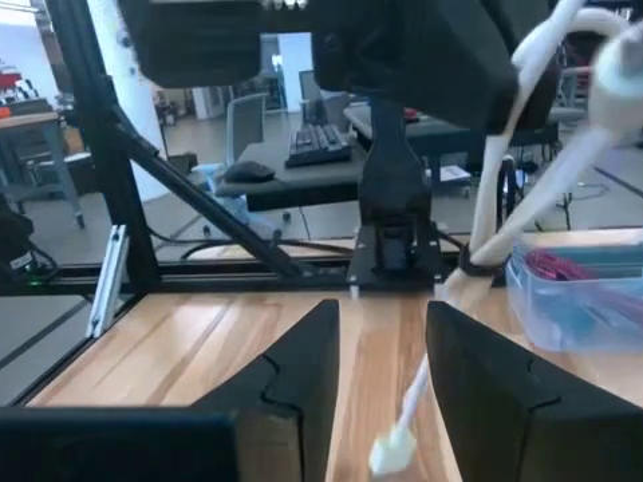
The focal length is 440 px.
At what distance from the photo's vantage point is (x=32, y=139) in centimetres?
389.6

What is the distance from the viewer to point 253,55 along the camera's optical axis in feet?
0.50

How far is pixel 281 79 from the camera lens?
12.941 ft

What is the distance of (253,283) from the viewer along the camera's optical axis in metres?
0.61

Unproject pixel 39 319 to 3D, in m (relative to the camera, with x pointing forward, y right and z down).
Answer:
(2.399, -1.516, 0.423)

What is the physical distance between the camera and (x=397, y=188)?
525 millimetres

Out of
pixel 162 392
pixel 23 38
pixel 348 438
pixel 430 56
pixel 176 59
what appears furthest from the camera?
pixel 23 38

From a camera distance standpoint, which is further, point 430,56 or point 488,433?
point 430,56

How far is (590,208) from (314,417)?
11.572 ft

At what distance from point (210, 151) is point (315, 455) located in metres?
4.59

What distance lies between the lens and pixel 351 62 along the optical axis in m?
0.13

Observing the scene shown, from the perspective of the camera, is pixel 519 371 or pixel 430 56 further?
pixel 430 56

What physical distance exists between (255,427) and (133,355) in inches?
20.29

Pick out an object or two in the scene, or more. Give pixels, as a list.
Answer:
- cable (543, 147)

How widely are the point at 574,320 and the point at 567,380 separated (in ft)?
1.30

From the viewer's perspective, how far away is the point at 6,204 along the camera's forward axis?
2.160 ft

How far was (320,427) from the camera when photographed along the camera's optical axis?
0.246 ft

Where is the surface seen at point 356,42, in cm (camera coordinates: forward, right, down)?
(13.1, 1.1, -6.0)
